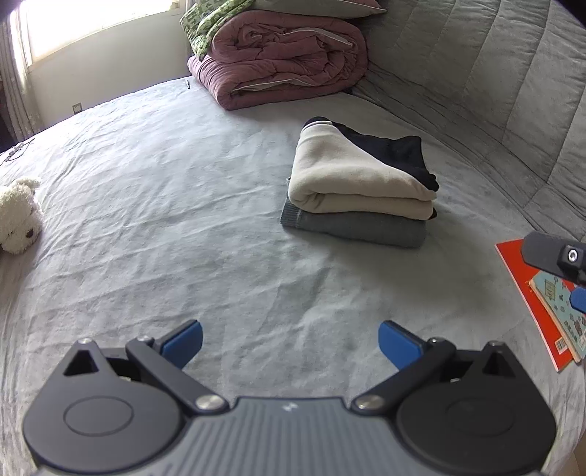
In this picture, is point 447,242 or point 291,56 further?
point 291,56

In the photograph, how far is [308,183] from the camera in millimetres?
332

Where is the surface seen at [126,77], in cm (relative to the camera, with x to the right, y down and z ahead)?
(-133.0, -147.2, 158.0)

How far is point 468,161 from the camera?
50.1cm

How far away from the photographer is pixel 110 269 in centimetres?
32.9

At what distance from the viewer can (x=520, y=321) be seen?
0.885 ft

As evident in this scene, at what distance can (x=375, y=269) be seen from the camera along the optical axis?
1.098ft

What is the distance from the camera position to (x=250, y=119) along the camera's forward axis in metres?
0.637

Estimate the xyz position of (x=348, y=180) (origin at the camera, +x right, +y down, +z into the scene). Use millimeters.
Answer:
(72, -95, 321)

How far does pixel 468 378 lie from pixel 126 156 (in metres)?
0.709

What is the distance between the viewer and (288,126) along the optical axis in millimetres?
597

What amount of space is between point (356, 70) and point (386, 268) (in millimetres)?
782

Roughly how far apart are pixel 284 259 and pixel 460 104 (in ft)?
1.992

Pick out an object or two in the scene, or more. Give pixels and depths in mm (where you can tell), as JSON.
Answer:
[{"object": "grey bed sheet", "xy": [164, 226], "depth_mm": 382}, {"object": "folded grey garment", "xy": [359, 226], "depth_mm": 353}, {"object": "white plush toy", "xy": [18, 216]}, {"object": "rolled maroon quilt", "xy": [289, 58], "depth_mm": 670}]

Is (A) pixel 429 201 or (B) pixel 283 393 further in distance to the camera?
(A) pixel 429 201

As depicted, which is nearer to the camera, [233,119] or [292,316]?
[292,316]

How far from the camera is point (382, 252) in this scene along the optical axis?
35.5cm

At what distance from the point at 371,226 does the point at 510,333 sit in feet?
0.811
